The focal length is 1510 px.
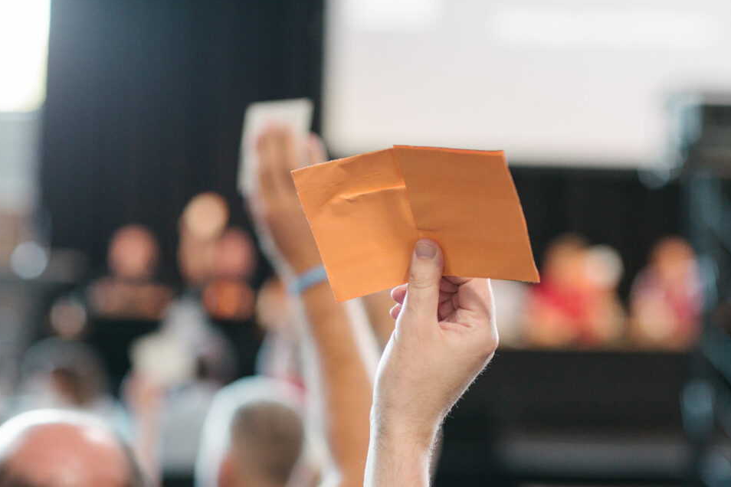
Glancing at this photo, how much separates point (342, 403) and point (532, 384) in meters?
7.45

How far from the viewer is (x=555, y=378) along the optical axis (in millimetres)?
8817

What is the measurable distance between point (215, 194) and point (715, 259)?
15.6 ft

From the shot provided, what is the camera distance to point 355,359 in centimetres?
149

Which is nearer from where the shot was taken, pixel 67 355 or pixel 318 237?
pixel 318 237

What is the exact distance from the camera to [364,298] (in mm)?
1933

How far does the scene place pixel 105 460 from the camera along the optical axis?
51.1 inches

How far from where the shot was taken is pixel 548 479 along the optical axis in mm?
7562

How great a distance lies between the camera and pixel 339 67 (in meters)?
9.31

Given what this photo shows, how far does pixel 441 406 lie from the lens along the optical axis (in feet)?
3.55

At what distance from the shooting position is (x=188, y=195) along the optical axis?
404 inches

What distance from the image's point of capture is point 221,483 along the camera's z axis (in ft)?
7.96

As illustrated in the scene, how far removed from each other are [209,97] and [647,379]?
354cm

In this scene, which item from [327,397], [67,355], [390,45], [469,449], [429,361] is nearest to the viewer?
[429,361]

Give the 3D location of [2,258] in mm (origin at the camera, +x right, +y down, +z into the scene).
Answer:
(-2570, 106, 10724)

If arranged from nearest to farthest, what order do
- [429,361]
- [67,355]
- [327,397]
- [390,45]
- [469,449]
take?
1. [429,361]
2. [327,397]
3. [67,355]
4. [469,449]
5. [390,45]

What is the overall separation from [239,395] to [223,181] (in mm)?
7650

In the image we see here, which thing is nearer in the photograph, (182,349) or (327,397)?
(327,397)

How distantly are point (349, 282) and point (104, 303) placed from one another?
8.30 m

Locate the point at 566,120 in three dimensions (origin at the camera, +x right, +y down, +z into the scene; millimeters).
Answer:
(1188, -726, 8936)

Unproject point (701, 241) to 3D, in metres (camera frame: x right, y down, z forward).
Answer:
(1.41, -0.01, 6.35)

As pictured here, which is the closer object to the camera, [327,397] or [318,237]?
[318,237]

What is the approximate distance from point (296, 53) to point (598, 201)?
2.25 metres
